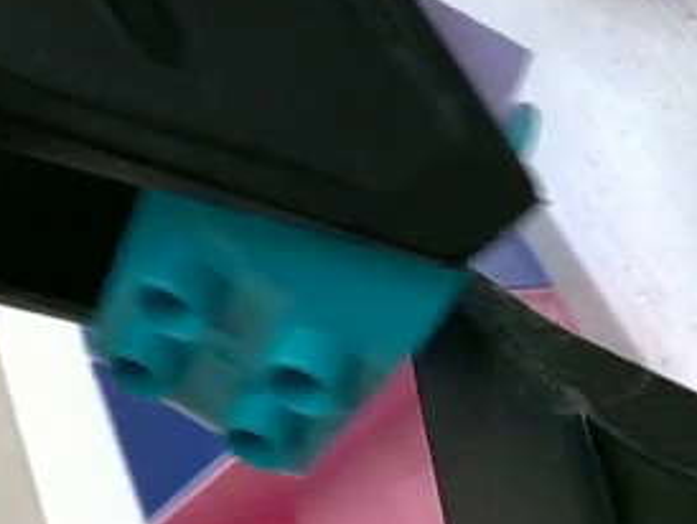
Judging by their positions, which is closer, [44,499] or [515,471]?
[515,471]

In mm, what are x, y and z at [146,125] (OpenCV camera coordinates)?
(-18, -12, 85)

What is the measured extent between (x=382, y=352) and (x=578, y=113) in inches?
10.06

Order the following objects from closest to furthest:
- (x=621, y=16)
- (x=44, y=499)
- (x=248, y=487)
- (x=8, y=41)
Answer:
(x=8, y=41) < (x=621, y=16) < (x=248, y=487) < (x=44, y=499)

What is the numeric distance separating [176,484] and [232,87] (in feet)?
1.118

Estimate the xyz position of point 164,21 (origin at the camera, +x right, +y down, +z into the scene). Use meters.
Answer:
(-0.017, -0.022, 0.087)

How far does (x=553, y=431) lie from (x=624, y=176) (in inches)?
9.98

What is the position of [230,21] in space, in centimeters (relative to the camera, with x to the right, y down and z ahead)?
(-1.1, -2.2, 8.9)

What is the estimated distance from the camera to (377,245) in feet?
0.305

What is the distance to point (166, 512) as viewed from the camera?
0.381 m

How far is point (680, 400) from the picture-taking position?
0.308 ft

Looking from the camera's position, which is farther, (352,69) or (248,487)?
(248,487)

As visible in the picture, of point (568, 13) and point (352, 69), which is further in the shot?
point (568, 13)

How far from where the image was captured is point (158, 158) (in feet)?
0.280

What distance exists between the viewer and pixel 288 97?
8.8 centimetres

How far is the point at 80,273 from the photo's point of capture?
0.149 metres

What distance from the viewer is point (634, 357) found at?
0.329 meters

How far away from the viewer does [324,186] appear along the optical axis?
8.7 cm

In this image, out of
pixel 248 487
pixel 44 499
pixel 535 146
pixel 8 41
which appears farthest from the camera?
pixel 44 499

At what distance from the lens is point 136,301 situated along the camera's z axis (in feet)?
0.347

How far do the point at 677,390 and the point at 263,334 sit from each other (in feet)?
0.130

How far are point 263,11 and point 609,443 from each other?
47mm

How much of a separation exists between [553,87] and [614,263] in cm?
6.3
